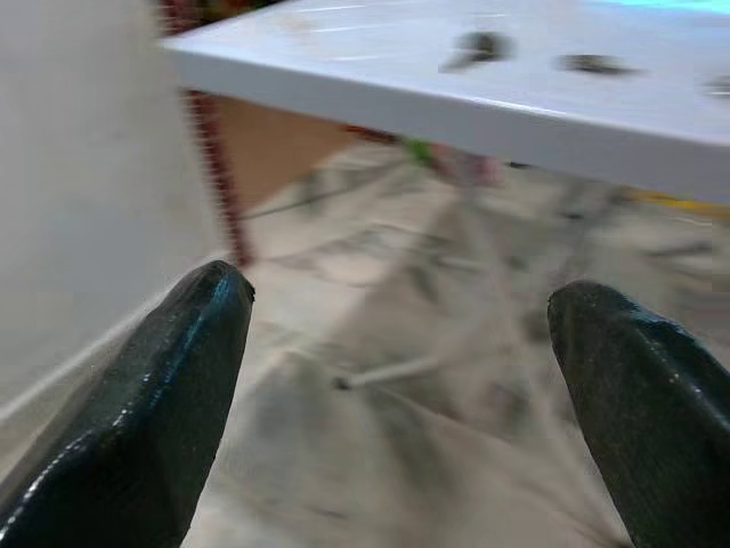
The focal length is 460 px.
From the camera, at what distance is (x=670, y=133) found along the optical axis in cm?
28.2

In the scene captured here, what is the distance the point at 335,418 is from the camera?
3.059 feet

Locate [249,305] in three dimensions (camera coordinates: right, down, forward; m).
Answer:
(-0.026, 0.008, 0.101)

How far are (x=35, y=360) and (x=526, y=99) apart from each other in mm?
1013

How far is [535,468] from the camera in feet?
2.770

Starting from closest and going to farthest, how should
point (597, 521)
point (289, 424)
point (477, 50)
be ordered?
point (477, 50) → point (597, 521) → point (289, 424)

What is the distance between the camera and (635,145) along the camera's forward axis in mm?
295

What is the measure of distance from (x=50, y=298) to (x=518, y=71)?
36.83 inches

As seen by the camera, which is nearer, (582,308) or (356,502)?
(582,308)

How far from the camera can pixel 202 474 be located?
7.6cm

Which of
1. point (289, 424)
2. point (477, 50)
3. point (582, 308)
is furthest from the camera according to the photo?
point (289, 424)

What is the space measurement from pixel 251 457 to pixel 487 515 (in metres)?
0.446

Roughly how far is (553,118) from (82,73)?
2.866 ft

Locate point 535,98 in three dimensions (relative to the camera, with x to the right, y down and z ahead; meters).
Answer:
(0.120, -0.120, 0.325)

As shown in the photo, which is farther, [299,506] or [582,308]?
[299,506]

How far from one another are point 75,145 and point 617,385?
1.012 metres

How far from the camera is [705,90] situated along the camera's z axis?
326 millimetres

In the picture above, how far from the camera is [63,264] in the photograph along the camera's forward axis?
89.7 centimetres

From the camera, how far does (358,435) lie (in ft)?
2.966

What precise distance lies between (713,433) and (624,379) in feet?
0.054

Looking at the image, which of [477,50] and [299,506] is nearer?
[477,50]

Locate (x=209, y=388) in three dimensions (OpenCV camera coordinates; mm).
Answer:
(-26, 20, 75)

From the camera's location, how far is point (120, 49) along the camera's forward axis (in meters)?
0.879
